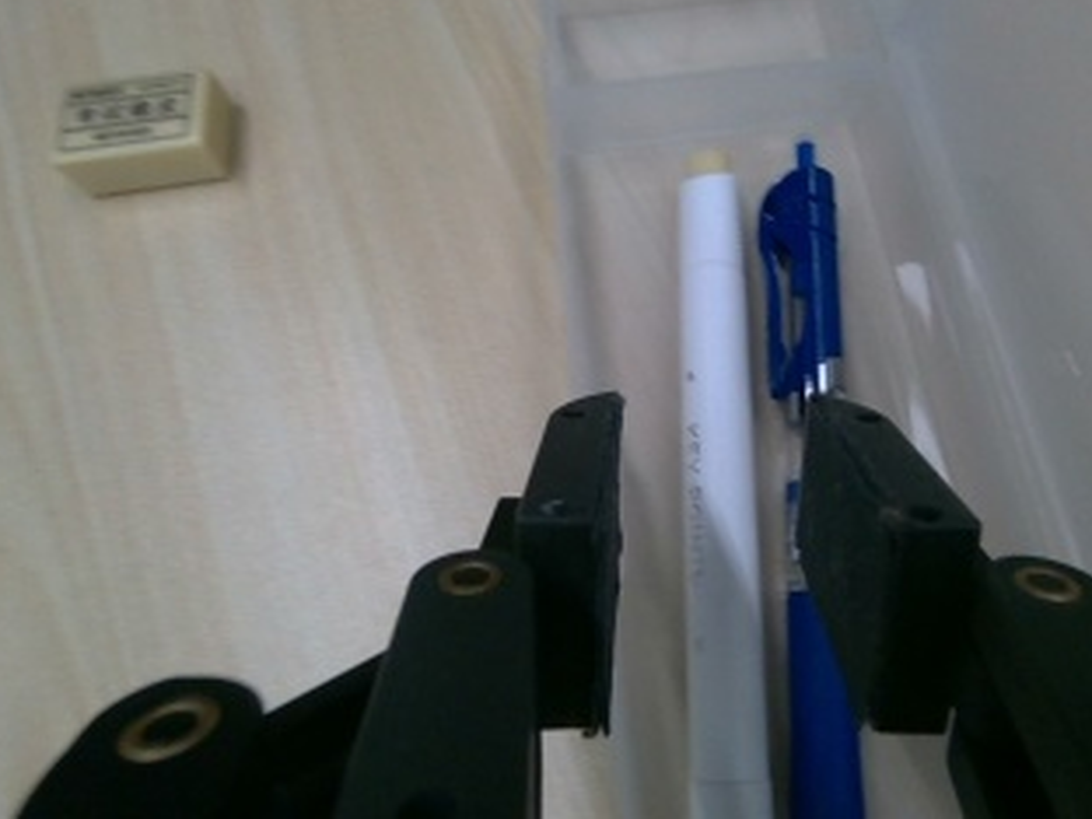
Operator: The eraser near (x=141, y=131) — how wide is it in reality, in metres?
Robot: 0.024 metres wide.
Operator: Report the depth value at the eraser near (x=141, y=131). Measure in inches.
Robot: Looks like 6.4 inches.
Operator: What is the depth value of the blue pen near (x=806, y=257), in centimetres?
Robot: 15.0 centimetres or so.
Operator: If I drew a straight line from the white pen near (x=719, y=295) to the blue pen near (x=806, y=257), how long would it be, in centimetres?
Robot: Roughly 2.0 centimetres in a straight line.
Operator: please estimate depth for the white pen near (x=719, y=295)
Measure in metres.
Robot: 0.146 metres.
